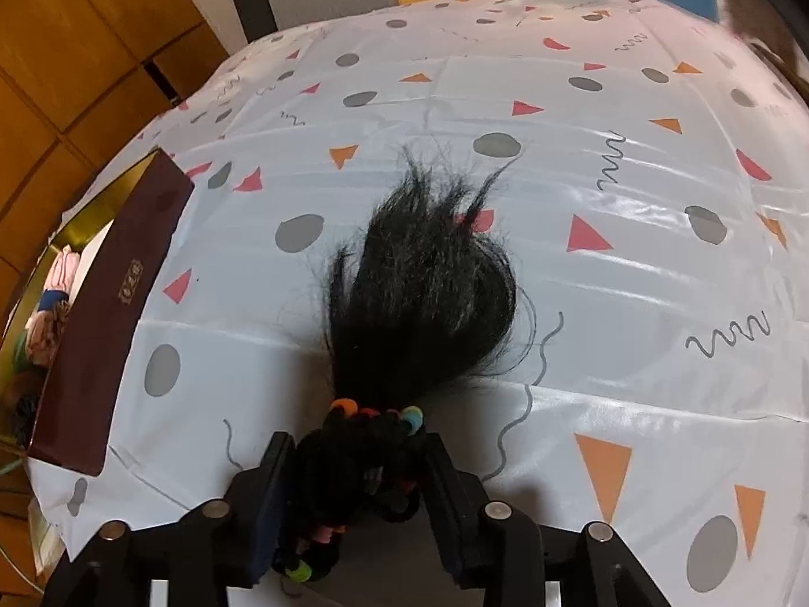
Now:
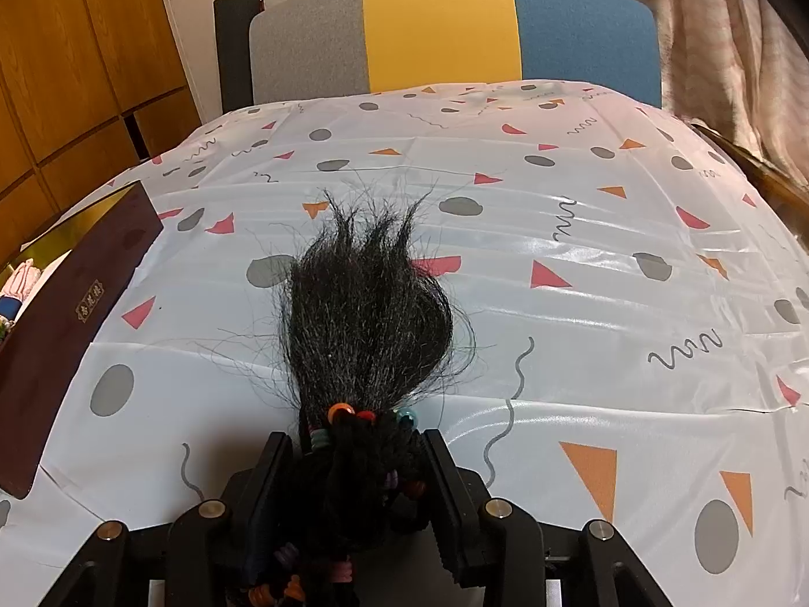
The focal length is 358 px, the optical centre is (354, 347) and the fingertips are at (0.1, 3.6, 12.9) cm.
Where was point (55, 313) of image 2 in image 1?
[100, 303]
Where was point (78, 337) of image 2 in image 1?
[126, 318]
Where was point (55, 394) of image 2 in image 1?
[113, 375]
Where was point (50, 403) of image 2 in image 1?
[109, 384]
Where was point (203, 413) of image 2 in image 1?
[244, 392]
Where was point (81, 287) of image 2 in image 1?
[121, 270]
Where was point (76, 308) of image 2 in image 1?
[118, 292]
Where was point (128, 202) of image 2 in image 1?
[153, 171]
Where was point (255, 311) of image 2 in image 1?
[288, 281]
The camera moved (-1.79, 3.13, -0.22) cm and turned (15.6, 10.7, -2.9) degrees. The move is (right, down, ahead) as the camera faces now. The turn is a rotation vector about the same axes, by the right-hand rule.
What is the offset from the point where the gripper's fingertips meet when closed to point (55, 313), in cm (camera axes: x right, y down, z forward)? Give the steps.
Same point in image 1: (100, 303)
Lens distortion: noticeable, but triangulation still works here
With the camera's turn undone = (100, 303) rotated by (-15.6, -10.7, 2.9) degrees = (-16, 385)
Disparity in y = 385 − 313 = 72 px
Pixels from centre = 385 − 347 = 38 px
Depth = (focal length × move down − pixels from centre × move ahead) ÷ disparity = (358 × 3.13 − 38 × (-0.22)) ÷ 72 = (1120.54 − (-8.36)) ÷ 72 = 1128.9 ÷ 72 = 15.7 cm
Right of the camera ≈ -17.9 cm
Down from the camera ≈ -2.0 cm
Offset = (right, down, depth) − fingertips = (-17.9, -2.0, 15.7) − (0.1, 3.6, 12.9) = (-18.0, -5.6, 2.8) cm
Between the fingers? no
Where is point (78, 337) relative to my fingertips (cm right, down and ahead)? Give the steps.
Same point in image 1: (126, 318)
Lens distortion: noticeable, but triangulation still works here
With the camera's turn undone = (126, 318) rotated by (-15.6, -10.7, 2.9) degrees = (14, 404)
Disparity in y = 404 − 337 = 67 px
Pixels from centre = 404 − 347 = 57 px
Depth = (focal length × move down − pixels from centre × move ahead) ÷ disparity = (358 × 3.13 − 57 × (-0.22)) ÷ 67 = (1120.54 − (-12.54)) ÷ 67 = 1133.08 ÷ 67 = 16.9 cm
Right of the camera ≈ -16.7 cm
Down from the camera ≈ -0.6 cm
Offset = (right, down, depth) − fingertips = (-16.7, -0.6, 16.9) − (0.1, 3.6, 12.9) = (-16.8, -4.2, 4.0) cm
Between the fingers? no
